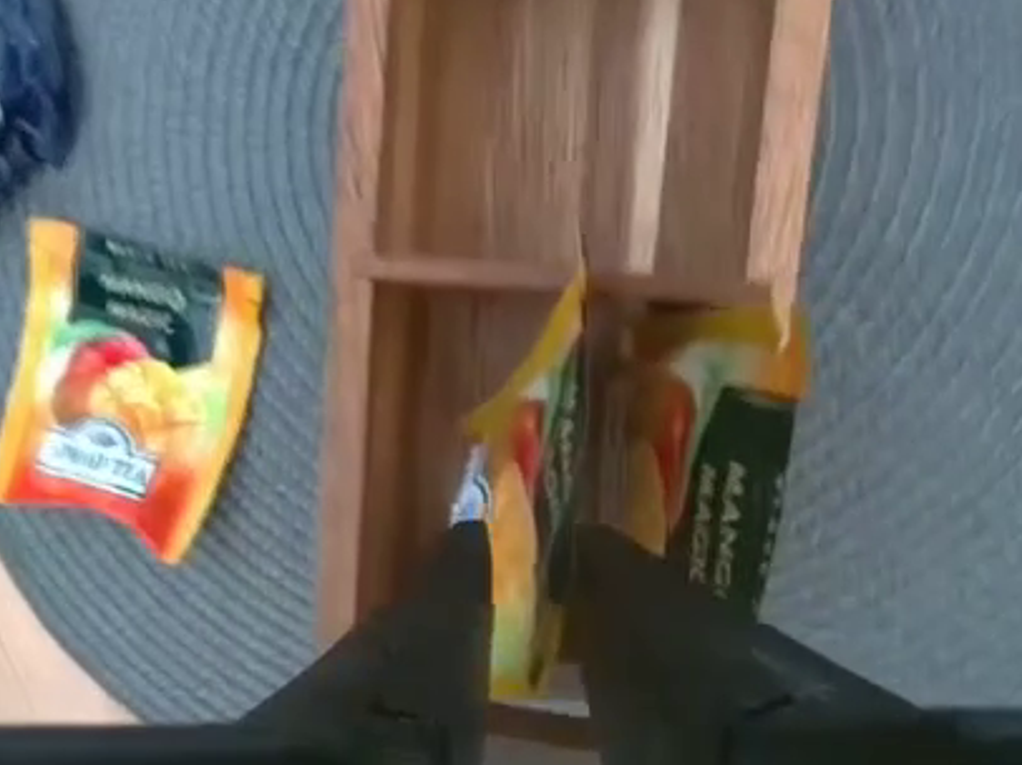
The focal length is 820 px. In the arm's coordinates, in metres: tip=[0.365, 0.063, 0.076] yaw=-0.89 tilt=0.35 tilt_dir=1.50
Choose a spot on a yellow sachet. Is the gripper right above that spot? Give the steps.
Yellow sachet: at (532, 504)
Going straight down, the gripper lands at: (539, 556)
Gap right in the image ≈ 0.000 m
Gap up in the image ≈ 0.008 m
Image right, in the arm's axes = (cos(yaw), sin(yaw)) = (cos(-0.89), sin(-0.89)) = (0.629, -0.777)
Image up, in the arm's axes = (-sin(yaw), cos(yaw)) = (0.777, 0.629)
Move = gap right · image right + gap up · image up = 0.000 · (0.629, -0.777) + 0.008 · (0.777, 0.629) = (0.006, 0.005) m
New position = tip + move = (0.365, 0.063) + (0.006, 0.005) = (0.371, 0.068) m
Distance to move = √(0.006² + 0.005²) = 0.008 m
Lined up (within 0.02 m)? 0.008 < 0.02, so yes
